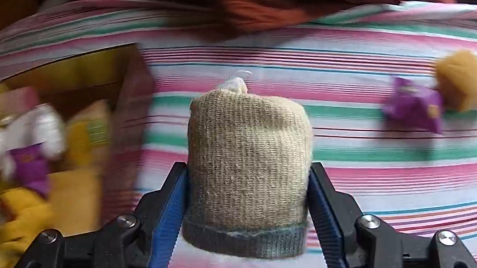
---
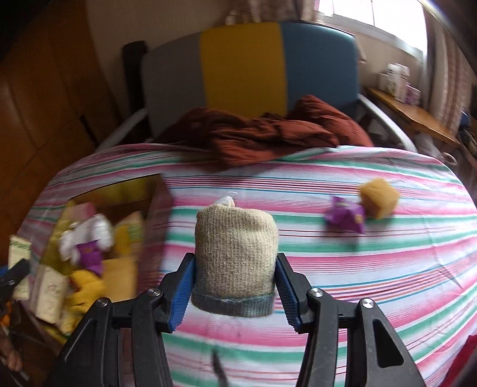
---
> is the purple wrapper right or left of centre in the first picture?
right
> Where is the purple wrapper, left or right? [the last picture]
right
